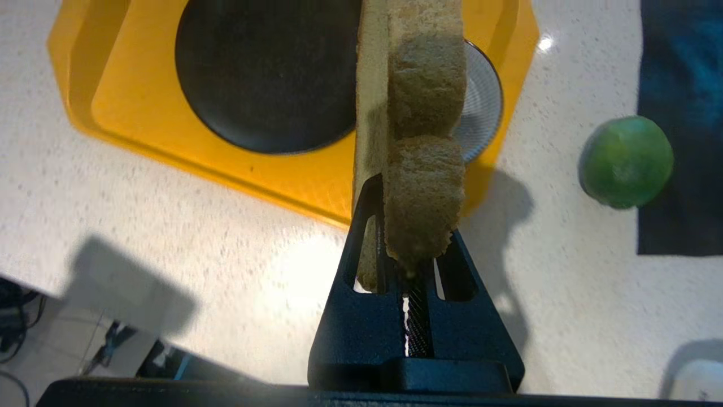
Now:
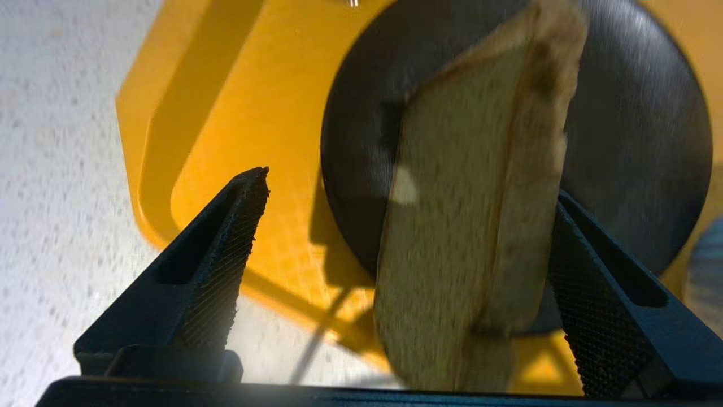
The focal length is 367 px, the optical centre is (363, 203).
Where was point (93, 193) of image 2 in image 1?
[39, 109]
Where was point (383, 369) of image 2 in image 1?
[232, 191]
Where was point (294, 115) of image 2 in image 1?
[164, 47]
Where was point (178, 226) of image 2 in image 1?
[99, 124]
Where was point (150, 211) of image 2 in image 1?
[78, 111]
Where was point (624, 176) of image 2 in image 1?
[352, 58]
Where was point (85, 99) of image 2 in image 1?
[26, 51]
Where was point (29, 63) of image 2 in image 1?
out of view
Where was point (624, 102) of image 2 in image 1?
[346, 16]
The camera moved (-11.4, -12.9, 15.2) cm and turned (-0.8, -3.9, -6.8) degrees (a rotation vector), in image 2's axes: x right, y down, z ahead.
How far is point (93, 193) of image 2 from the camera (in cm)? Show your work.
Match in image 1: (39, 109)
Lens distortion: small
Corrected for the turn = (39, 109) rotated by (0.8, 3.9, 6.8) degrees = (92, 74)
Shift in y = 74 - 193 = -119 px
Pixels from centre = 74 - 203 = -129 px
Depth = (focal length · move down - pixels from centre · move ahead) / shift = (367 · (-12.9) - (-129) · 15.2) / (-119) = (-4734.3 - (-1960.8)) / (-119) = -2773.5 / (-119) = 23.3 cm
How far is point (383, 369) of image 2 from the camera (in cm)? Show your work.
Match in image 1: (232, 191)
Lens distortion: small
Corrected for the turn = (232, 191) rotated by (0.8, 3.9, 6.8) degrees = (262, 173)
Shift in y = 173 - 369 = -196 px
Pixels from centre = 173 - 203 = -30 px
Depth = (focal length · move down - pixels from centre · move ahead) / shift = (367 · (-12.9) - (-30) · 15.2) / (-196) = (-4734.3 - (-456)) / (-196) = -4278.3 / (-196) = 21.8 cm
